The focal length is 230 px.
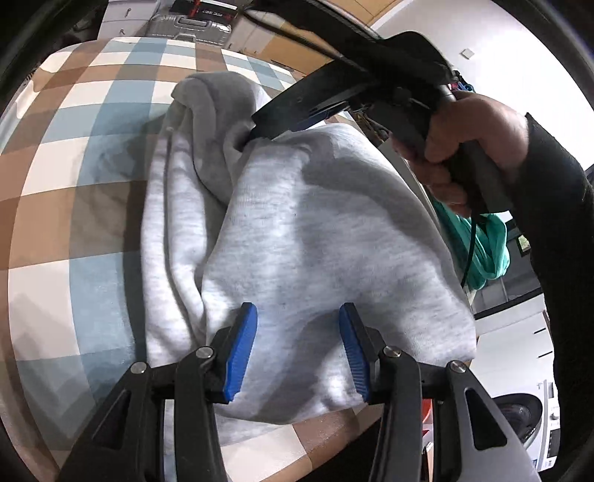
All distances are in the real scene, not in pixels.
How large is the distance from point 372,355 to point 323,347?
0.171 feet

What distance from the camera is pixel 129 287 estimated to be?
0.148m

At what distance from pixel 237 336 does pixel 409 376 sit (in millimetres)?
76

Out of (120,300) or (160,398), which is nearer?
(160,398)

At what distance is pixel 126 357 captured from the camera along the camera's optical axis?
12.5 centimetres

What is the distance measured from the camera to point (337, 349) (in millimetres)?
132

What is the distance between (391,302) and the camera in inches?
5.12

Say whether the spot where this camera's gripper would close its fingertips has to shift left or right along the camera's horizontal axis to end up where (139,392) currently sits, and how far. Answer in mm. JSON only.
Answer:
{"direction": "left", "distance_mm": 58}

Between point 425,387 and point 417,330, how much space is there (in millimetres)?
58

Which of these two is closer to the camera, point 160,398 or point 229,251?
point 160,398

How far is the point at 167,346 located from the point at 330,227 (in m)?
0.131

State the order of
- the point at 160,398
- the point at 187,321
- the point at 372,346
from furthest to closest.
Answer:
the point at 187,321
the point at 372,346
the point at 160,398

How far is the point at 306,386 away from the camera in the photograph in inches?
5.01

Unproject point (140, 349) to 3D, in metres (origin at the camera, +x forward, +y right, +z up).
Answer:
(0.134, -0.121, -0.072)

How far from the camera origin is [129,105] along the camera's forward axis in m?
0.205

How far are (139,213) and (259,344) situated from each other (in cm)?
16.2

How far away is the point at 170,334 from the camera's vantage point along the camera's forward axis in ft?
0.400

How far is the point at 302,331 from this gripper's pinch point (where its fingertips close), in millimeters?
14

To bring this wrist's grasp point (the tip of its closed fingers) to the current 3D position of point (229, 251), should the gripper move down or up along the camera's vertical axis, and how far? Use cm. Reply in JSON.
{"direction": "up", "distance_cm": 3.7}

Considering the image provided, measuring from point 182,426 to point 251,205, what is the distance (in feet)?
0.400

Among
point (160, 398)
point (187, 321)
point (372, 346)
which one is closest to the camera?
point (160, 398)

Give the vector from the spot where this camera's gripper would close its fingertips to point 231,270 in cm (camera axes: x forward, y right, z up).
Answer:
(0.6, -4.1, 2.6)

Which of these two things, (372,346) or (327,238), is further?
(327,238)

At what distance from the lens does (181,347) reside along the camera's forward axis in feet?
0.400

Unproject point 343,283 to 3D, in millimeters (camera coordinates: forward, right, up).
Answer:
(138, 27, -17)

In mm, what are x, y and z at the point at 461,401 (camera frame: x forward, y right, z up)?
(54, 59, -53)

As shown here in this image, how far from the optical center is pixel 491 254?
0.394 meters
